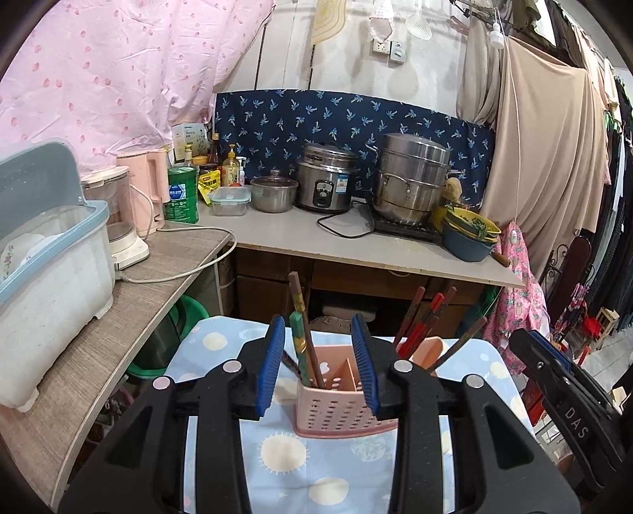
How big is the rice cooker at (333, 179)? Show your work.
Real size ~ 23.7 cm
Edge pixels: (296, 175), (355, 182)
Size in the image = sqrt((355 - 296)**2 + (182 - 175)**2) = 59 px
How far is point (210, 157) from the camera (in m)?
0.973
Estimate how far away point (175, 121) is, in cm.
81.3
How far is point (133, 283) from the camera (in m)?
0.405
